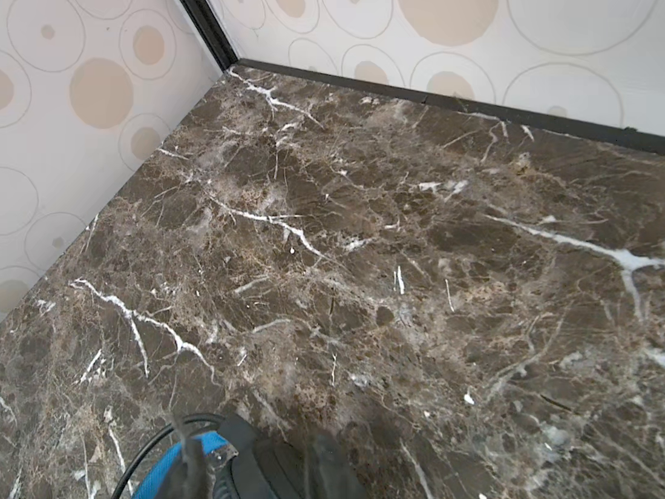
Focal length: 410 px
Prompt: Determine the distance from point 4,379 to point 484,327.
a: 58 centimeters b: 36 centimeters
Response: a

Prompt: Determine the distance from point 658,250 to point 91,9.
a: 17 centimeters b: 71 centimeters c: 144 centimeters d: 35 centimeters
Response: b

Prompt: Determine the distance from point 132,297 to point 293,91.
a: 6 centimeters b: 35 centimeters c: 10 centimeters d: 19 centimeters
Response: b

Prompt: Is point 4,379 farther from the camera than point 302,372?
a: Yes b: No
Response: a

